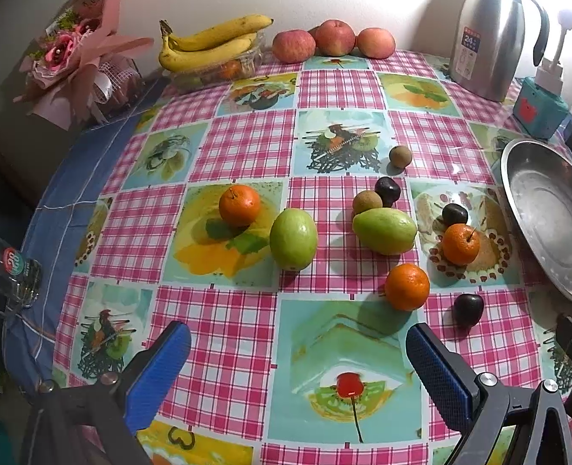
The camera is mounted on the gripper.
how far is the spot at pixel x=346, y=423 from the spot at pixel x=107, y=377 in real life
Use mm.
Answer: Straight line: 158 millimetres.
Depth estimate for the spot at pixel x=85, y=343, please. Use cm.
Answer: Somewhere near 20.4 centimetres.
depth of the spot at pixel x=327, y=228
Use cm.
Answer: About 23.0 centimetres.
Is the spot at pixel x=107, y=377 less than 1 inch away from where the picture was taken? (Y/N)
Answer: N
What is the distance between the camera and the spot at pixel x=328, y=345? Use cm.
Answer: 18.0 centimetres, roughly.
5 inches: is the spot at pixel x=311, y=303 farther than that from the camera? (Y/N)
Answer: Y
